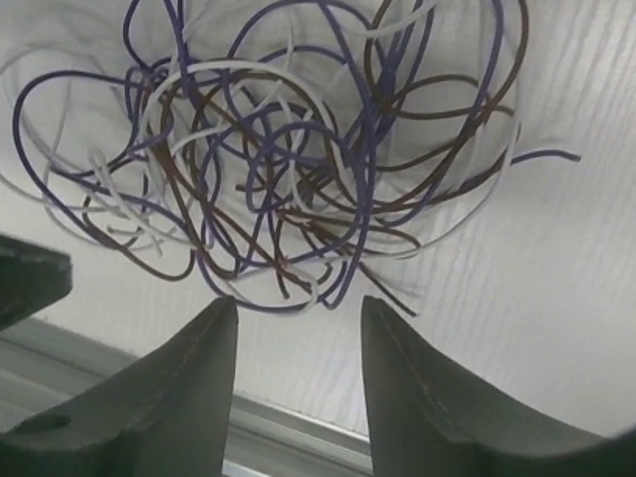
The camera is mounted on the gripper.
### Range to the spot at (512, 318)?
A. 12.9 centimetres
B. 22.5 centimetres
B. 22.5 centimetres

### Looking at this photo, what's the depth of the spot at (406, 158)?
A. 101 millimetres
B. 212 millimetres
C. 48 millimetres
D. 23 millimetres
B. 212 millimetres

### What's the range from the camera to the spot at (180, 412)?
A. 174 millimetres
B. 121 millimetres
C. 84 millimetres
C. 84 millimetres

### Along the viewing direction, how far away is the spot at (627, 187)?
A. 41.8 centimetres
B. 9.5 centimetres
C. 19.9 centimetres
C. 19.9 centimetres

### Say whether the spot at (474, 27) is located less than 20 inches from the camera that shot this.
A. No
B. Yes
B. Yes

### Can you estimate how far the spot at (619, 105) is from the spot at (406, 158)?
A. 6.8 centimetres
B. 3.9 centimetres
A. 6.8 centimetres

